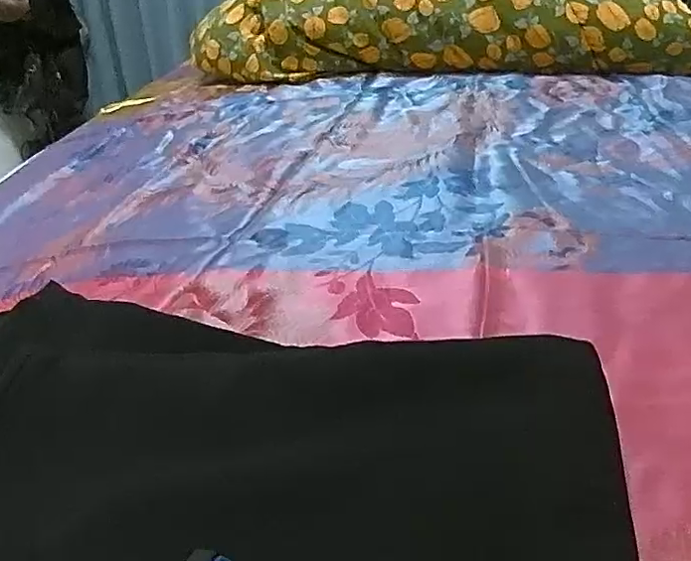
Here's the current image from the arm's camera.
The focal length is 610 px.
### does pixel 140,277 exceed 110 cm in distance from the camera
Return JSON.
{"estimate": false}

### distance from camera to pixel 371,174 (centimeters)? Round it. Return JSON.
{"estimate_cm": 60}

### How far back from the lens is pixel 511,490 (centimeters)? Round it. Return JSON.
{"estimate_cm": 22}

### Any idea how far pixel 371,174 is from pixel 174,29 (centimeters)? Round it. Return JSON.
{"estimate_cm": 231}

